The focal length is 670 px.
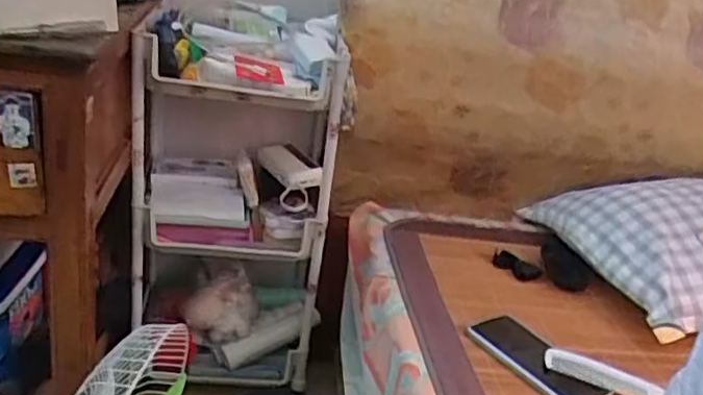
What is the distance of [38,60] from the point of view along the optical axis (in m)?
0.606

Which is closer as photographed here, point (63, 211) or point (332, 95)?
point (63, 211)

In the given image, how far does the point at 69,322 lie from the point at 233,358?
0.428 m

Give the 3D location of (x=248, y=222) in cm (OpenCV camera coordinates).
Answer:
(-16.2, 3.9, 103.5)

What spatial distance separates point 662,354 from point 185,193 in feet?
2.331

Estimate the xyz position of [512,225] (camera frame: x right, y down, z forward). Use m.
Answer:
(0.287, 0.050, 1.205)

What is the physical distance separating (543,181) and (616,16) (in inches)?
11.49

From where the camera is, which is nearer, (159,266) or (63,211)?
(63,211)

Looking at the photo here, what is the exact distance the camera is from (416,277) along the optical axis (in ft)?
3.136

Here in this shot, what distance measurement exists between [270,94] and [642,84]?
0.641 metres

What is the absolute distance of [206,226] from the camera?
102.3cm

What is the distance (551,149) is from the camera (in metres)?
1.153

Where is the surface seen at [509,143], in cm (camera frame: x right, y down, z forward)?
(26.7, -9.1, 114.6)

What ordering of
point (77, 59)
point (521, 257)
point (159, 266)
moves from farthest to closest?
point (159, 266) → point (521, 257) → point (77, 59)

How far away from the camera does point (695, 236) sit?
3.276ft

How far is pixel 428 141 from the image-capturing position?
1142 mm

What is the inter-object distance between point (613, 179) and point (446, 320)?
513 millimetres

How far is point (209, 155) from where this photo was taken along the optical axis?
1.130 metres

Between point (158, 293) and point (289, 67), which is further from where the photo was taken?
point (158, 293)

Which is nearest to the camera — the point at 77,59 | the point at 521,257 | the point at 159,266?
the point at 77,59

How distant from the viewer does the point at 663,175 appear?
1197mm

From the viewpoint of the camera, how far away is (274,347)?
3.728 ft

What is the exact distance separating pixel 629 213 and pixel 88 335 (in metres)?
0.801
